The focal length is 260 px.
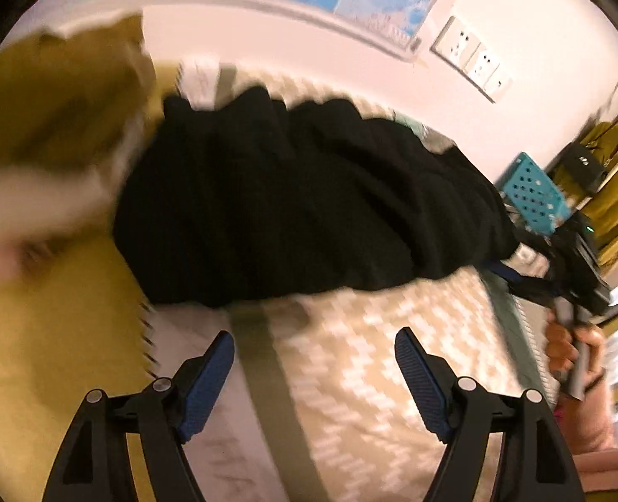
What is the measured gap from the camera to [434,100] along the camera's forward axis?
0.360 meters

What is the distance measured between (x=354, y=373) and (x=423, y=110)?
441 millimetres

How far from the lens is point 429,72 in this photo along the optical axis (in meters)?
0.309

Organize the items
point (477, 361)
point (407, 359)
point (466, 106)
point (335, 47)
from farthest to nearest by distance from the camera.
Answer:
point (466, 106) > point (335, 47) > point (477, 361) > point (407, 359)

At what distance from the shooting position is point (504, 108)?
39.2 cm

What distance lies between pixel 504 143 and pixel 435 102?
0.336 m

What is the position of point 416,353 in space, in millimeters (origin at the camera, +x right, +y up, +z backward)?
(41, -39, -85)

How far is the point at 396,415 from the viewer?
13.3 centimetres

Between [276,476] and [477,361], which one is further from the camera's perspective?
[477,361]

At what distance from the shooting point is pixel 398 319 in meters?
0.174

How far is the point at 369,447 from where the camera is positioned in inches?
4.61

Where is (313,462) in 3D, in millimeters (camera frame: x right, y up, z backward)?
(2, -115, -105)

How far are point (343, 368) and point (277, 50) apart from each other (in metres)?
0.342

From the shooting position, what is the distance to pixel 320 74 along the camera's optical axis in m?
0.289

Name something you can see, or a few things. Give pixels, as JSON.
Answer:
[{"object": "bed", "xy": [396, 375]}, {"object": "black garment", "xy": [304, 204]}]

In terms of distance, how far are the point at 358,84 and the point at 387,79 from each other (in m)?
0.050

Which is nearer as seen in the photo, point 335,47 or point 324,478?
point 324,478

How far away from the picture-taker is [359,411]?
5.08 inches
